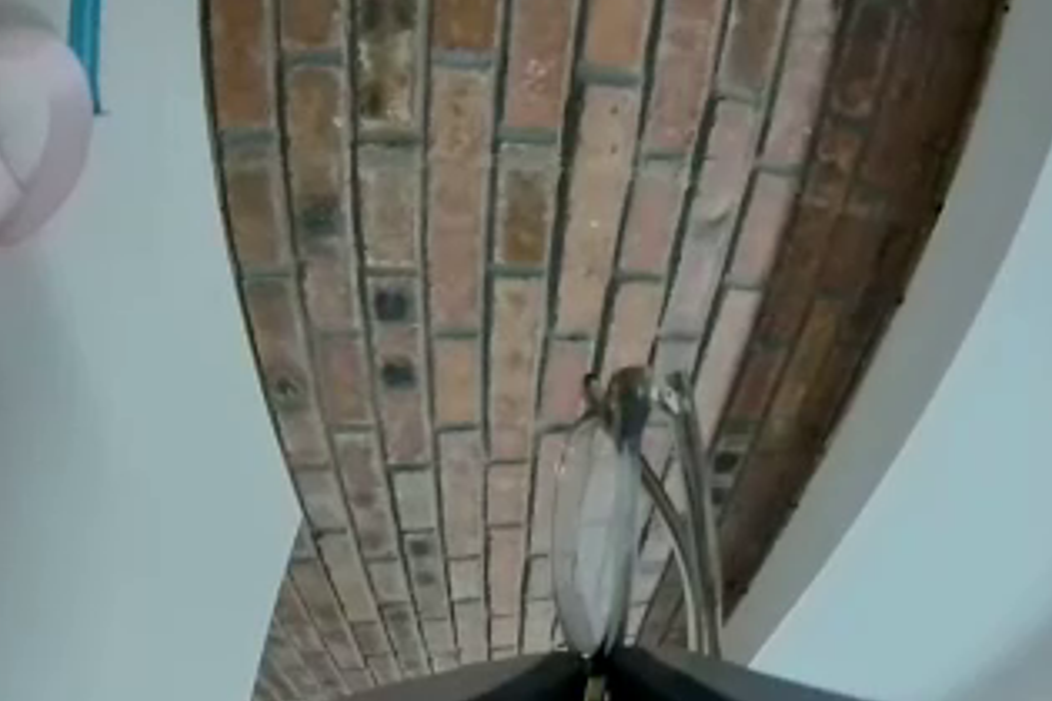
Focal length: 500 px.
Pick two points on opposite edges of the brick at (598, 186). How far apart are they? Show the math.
Actual size ~ 22.5 cm
Edges: (579, 331), (611, 89)
Apparent size = sqrt((611 - 579)**2 + (331 - 89)**2) = 244 px
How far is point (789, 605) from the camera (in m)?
0.722
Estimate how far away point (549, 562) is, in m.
0.755
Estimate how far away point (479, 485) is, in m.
0.618
